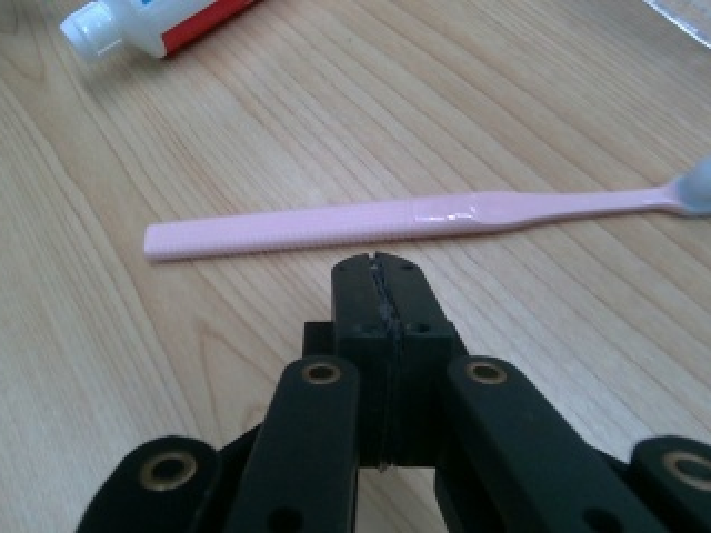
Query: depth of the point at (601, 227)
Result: About 144 millimetres from the camera.
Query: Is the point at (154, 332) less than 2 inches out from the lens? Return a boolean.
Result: false
